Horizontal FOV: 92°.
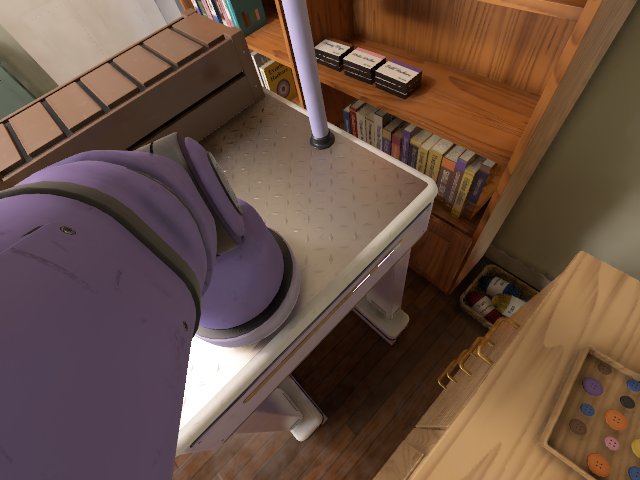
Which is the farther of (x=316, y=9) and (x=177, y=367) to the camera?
(x=316, y=9)

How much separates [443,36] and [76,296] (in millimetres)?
1065

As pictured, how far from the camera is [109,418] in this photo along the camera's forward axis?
6.7 cm

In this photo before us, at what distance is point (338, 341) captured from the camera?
4.417 feet

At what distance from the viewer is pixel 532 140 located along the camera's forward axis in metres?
0.638

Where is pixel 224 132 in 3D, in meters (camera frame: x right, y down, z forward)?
(-0.214, -0.241, 0.691)

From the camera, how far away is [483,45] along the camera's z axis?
807 millimetres

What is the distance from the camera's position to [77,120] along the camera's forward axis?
539 millimetres

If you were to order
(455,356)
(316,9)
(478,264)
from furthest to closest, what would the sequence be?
(478,264) > (455,356) > (316,9)

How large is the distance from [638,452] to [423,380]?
811 millimetres

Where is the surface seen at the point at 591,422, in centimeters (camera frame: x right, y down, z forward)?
(41.8, 28.1, 47.4)

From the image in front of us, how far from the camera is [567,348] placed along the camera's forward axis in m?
0.533

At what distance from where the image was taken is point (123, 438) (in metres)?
0.066

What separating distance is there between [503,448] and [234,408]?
41.7 centimetres

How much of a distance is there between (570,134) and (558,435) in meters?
0.744

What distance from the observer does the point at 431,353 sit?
1260 mm

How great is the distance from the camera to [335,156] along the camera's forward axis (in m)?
0.595

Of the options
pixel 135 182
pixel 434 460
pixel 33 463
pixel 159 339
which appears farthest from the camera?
pixel 434 460

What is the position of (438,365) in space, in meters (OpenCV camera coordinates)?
(0.474, 0.502, 1.233)

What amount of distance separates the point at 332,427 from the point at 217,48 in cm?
126.5

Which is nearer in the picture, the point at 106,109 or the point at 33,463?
the point at 33,463

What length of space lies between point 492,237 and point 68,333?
4.571 ft
